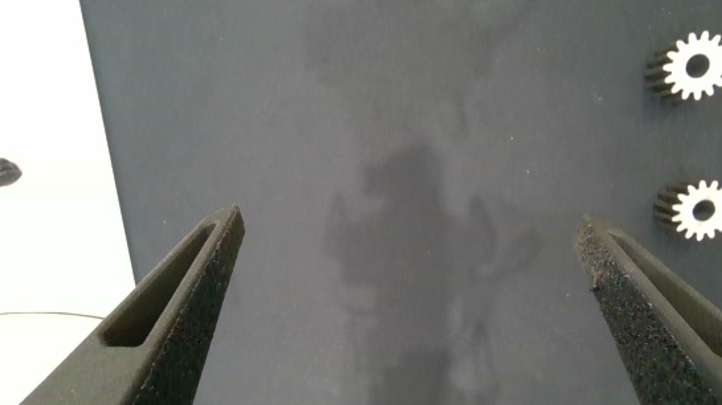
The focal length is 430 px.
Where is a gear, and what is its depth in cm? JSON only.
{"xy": [686, 70], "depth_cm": 29.0}
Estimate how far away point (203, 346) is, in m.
0.10
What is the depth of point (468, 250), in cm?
34.6
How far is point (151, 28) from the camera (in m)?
0.33
